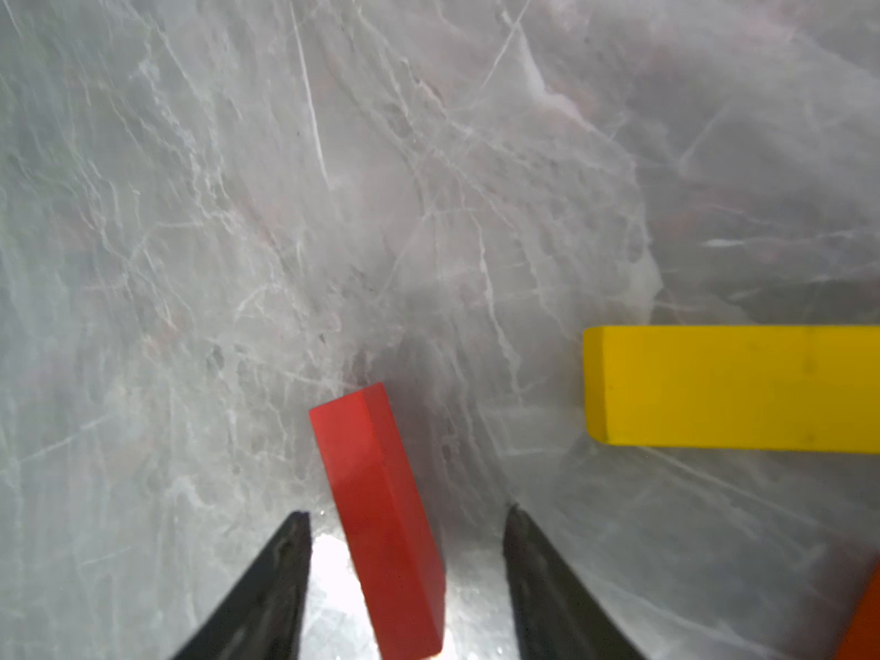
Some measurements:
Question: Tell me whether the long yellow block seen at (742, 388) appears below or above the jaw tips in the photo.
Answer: above

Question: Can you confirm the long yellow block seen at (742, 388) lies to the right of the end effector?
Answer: yes

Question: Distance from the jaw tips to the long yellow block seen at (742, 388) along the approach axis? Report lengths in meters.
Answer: approximately 0.017 meters

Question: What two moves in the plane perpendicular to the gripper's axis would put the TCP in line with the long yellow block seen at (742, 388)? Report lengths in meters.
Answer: 0.090 meters right; 0.030 meters up

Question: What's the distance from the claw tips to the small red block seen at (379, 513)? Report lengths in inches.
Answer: approximately 0.4 inches

